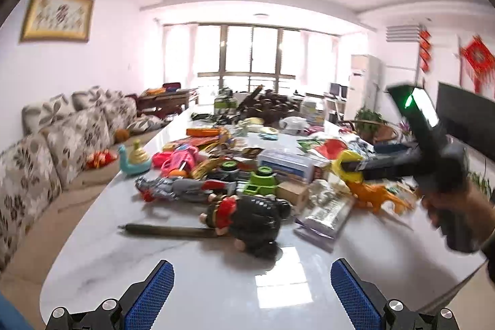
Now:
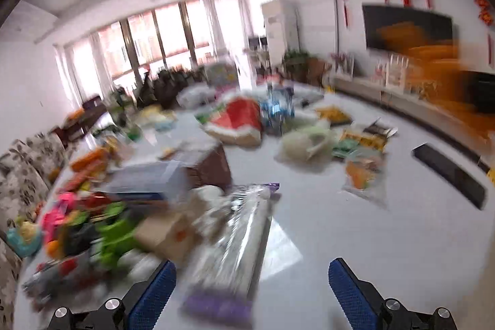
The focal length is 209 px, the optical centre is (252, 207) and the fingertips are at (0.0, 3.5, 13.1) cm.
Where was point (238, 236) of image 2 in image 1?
[336, 209]
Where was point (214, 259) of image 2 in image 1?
[323, 212]
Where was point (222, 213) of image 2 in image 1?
[330, 196]
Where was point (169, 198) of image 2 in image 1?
[304, 177]
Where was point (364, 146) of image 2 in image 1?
[407, 194]
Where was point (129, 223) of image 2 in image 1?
[273, 180]
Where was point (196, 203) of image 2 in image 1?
[317, 186]
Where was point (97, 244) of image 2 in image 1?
[242, 184]
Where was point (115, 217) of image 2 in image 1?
[264, 173]
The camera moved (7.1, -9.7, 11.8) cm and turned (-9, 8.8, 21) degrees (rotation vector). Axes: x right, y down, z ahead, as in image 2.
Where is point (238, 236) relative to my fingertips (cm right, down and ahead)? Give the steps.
In image 1: (336, 209)
Lens distortion: small
Corrected for the turn = (336, 209) rotated by (9, -8.8, -21) degrees = (292, 153)
Shift in y = 153 - 236 = -83 px
Pixels from centre = 153 - 207 = -54 px
Depth = (focal length * move down - pixels from centre * move ahead) / shift = (209 * (-9.7) - (-54) * 11.8) / (-83) = (-2027.3 - (-637.2)) / (-83) = -1390.1 / (-83) = 16.7 cm
Right of the camera = (x - centre x) * depth / focal length = (238 - 252) * 16.7 / 209 = -1.1 cm
Down from the camera = (y - centre y) * depth / focal length = (236 - 207) * 16.7 / 209 = 2.3 cm
From the fingertips = (right, down, depth) - fingertips = (-1.1, 2.3, 16.7) - (0.0, 3.5, 13.1) = (-1.1, -1.2, 3.6) cm
Would closing now pinch that exact spot? no
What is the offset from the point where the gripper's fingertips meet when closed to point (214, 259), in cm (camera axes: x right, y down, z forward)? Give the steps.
In image 1: (323, 212)
Lens distortion: small
Corrected for the turn = (323, 212) rotated by (9, -8.8, -21) degrees = (282, 160)
Shift in y = 160 - 259 = -99 px
Pixels from centre = 160 - 207 = -47 px
Depth = (focal length * move down - pixels from centre * move ahead) / shift = (209 * (-9.7) - (-47) * 11.8) / (-99) = (-2027.3 - (-554.6)) / (-99) = -1472.7 / (-99) = 14.9 cm
Right of the camera = (x - centre x) * depth / focal length = (214 - 252) * 14.9 / 209 = -2.7 cm
Down from the camera = (y - centre y) * depth / focal length = (259 - 207) * 14.9 / 209 = 3.7 cm
From the fingertips = (right, down, depth) - fingertips = (-2.7, 3.7, 14.9) - (0.0, 3.5, 13.1) = (-2.7, 0.2, 1.8) cm
Would closing now pinch that exact spot? no
